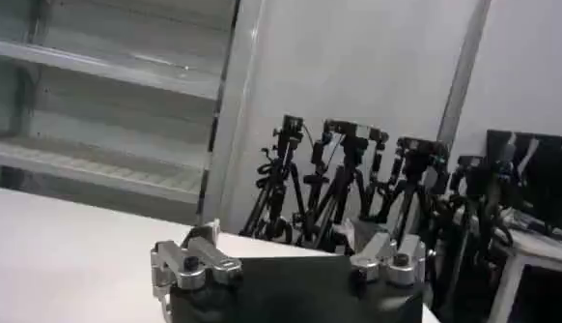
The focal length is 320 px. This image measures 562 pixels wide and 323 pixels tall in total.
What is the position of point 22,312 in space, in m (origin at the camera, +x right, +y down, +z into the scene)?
(-0.273, 0.160, 0.332)

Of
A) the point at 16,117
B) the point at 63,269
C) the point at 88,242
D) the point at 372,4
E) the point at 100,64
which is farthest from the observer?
the point at 372,4

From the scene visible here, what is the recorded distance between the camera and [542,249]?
3.890ft

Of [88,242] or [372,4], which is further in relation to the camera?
[372,4]

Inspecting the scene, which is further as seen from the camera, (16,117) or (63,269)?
(16,117)

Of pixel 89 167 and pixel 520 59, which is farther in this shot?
pixel 520 59

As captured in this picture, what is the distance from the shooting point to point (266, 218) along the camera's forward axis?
1196mm

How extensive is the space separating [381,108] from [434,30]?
1.519 feet

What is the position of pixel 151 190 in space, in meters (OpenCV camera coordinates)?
(-0.438, 0.099, 1.071)

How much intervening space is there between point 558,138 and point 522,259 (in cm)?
48.1

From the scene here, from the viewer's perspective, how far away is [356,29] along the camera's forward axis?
158.6 centimetres

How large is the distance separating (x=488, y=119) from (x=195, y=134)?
1489 millimetres

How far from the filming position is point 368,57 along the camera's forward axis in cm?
160.7

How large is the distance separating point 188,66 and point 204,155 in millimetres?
404

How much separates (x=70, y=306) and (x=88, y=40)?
54.90 inches

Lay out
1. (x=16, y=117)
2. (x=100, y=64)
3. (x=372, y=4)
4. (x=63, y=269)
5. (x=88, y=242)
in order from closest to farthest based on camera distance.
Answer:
(x=63, y=269) < (x=88, y=242) < (x=100, y=64) < (x=16, y=117) < (x=372, y=4)

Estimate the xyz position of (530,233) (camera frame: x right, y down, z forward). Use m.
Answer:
(1.095, 0.315, 1.398)

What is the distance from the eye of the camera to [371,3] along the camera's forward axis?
1.57m

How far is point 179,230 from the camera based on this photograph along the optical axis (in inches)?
24.39

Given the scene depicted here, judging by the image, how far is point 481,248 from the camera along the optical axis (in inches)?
46.27

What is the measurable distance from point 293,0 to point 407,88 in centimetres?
71.9

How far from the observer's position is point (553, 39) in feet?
5.37

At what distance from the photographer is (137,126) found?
1419 millimetres
